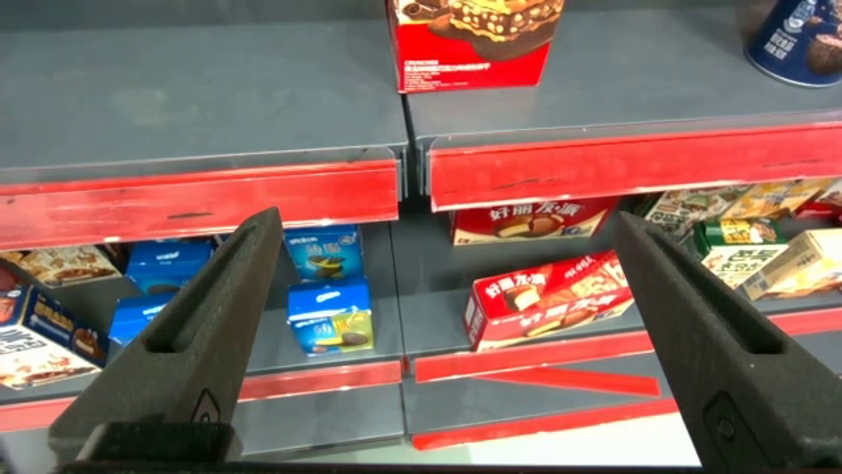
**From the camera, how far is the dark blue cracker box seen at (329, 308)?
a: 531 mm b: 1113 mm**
a

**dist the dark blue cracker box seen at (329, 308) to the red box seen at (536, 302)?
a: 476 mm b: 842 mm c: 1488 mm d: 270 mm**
d

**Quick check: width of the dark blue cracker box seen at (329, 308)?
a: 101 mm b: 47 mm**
a

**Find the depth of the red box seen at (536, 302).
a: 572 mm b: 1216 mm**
a

